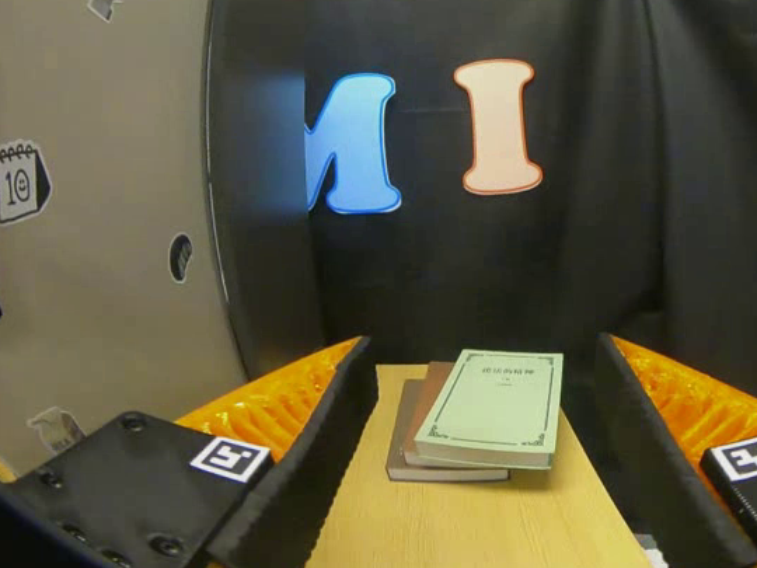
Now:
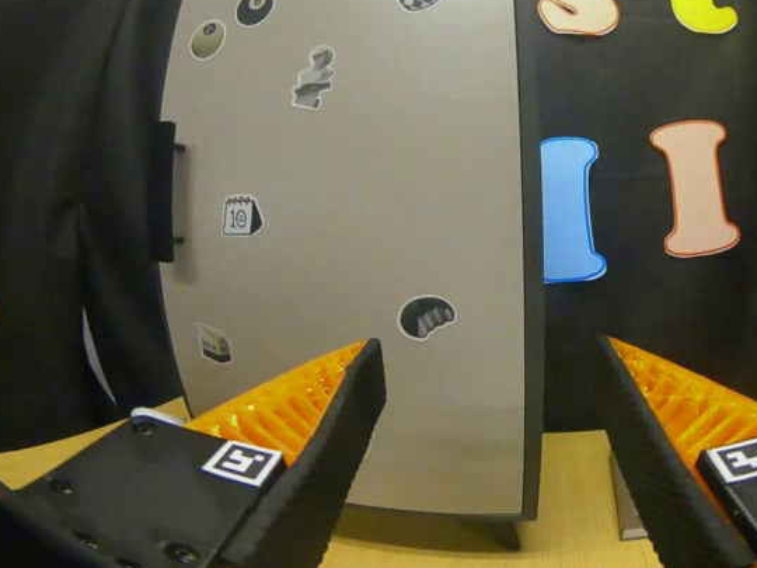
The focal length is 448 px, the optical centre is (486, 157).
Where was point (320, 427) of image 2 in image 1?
on the gripper
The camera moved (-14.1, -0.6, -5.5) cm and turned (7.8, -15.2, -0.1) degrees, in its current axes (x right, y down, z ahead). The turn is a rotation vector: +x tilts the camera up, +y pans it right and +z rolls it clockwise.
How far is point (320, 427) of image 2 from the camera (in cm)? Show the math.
In image 1: it moves with the camera, so can't triangulate
Estimated depth ≈ 8.4 cm
